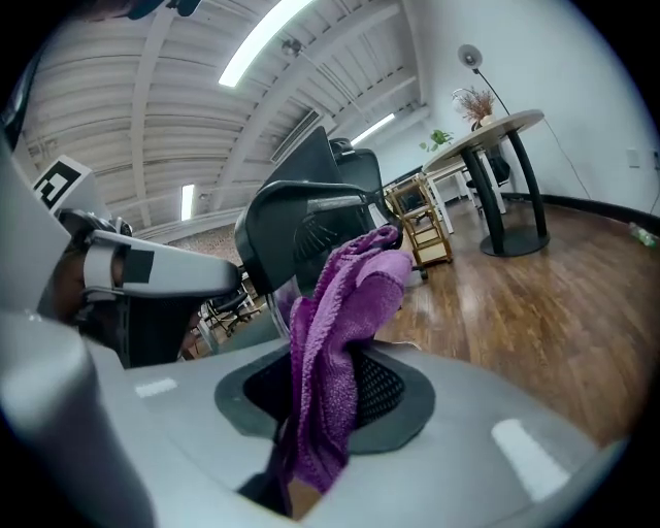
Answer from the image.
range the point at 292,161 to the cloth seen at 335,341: 0.66 m
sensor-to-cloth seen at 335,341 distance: 0.07 m
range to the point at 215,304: 2.11 m
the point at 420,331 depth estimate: 0.64 m
